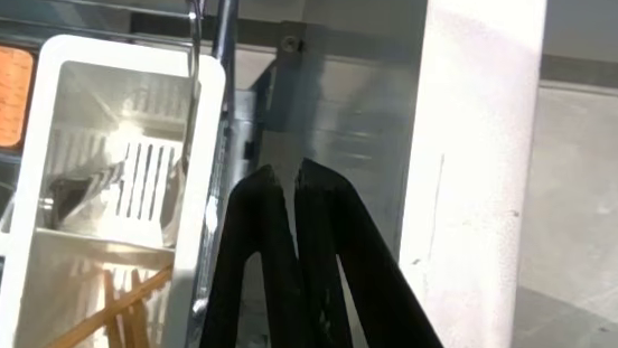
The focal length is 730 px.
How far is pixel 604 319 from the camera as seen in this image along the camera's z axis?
904 mm

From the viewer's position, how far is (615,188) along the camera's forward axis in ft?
3.044

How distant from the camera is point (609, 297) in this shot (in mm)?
908

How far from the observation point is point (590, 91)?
3.081ft

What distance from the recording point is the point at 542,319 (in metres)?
0.896

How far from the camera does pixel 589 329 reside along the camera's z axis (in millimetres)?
900

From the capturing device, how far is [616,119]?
3.078 feet

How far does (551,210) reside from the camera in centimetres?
91.6

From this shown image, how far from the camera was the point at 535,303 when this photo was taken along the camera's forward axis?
2.955ft
